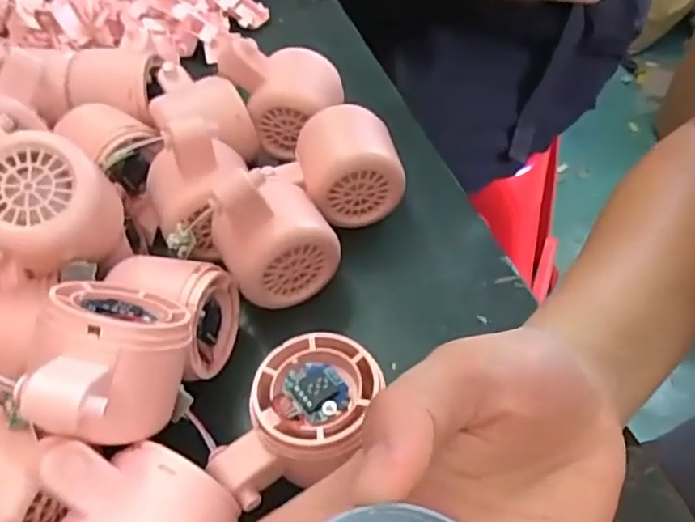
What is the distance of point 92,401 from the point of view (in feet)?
0.746

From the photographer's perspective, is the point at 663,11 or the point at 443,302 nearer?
the point at 443,302

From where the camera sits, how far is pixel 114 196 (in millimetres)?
338

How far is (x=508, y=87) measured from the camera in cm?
64.4

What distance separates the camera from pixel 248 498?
0.873 ft

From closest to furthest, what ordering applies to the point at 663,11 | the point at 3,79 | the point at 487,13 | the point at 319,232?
the point at 319,232 < the point at 3,79 < the point at 487,13 < the point at 663,11

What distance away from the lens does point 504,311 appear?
34.8 cm

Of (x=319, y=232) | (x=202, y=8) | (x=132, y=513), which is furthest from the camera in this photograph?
(x=202, y=8)

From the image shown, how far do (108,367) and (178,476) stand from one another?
0.160 feet

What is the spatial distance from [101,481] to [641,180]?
276 millimetres

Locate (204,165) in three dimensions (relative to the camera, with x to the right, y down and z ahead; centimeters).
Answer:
(-7.6, -5.1, 35.7)

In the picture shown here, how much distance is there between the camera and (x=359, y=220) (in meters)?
0.390

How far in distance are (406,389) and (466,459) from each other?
30 mm

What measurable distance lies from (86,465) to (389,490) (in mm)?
141

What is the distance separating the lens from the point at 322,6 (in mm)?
577

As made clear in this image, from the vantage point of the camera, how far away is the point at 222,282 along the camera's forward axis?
1.093 ft

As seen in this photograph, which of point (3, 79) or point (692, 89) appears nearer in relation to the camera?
point (3, 79)

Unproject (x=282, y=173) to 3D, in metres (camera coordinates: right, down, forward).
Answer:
(-0.036, -0.050, 0.378)

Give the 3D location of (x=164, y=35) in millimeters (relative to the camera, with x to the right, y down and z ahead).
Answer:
(-142, -176, 529)

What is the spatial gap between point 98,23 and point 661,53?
168.0 centimetres

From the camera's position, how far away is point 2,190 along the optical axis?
0.977ft

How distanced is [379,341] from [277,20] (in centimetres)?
33.8

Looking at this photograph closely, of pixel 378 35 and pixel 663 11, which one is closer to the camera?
pixel 378 35
